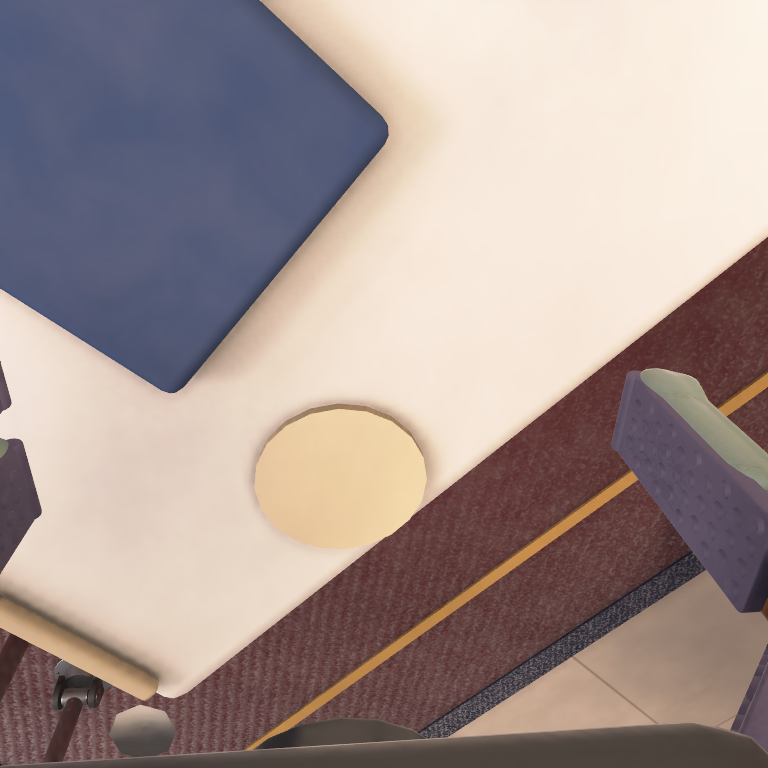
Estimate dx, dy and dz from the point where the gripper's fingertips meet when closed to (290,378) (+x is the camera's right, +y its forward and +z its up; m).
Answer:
(-0.039, 0.218, 0.009)

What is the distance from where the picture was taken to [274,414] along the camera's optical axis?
1.181 ft

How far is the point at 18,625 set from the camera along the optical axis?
0.400m

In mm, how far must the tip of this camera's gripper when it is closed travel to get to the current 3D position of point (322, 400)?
227

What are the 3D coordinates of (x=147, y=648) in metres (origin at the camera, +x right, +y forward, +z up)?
(-0.158, 0.436, -0.177)

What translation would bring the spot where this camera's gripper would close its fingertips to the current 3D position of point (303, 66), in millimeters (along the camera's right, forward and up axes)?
(-21, 129, 133)

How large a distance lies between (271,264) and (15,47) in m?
0.126

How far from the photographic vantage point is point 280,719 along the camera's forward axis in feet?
3.773

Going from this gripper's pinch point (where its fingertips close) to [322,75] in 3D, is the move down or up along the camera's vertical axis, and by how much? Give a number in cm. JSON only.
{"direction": "up", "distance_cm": 13.1}

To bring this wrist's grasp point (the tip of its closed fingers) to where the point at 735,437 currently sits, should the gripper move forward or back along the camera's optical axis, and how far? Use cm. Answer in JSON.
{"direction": "back", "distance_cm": 2.2}

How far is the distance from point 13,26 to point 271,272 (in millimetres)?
133

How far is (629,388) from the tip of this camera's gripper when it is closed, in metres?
0.061

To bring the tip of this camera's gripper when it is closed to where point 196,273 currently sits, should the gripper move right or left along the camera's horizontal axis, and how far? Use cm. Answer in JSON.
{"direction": "left", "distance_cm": 7.4}

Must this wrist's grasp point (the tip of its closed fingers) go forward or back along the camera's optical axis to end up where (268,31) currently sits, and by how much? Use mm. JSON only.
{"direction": "forward", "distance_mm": 122}

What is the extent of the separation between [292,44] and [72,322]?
6.22 inches

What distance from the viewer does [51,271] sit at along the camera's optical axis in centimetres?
29.1

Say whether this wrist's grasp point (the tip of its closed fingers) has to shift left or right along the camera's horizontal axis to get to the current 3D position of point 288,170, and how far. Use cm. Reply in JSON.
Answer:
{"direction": "left", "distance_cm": 3.0}

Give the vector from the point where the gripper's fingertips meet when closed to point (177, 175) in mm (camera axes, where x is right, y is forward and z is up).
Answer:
(-77, 144, 94)

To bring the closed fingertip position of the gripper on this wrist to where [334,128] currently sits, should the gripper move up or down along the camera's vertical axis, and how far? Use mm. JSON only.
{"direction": "up", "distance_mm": 113}

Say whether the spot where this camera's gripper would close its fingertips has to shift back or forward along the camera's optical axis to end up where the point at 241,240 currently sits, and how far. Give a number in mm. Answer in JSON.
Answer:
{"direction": "forward", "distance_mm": 159}
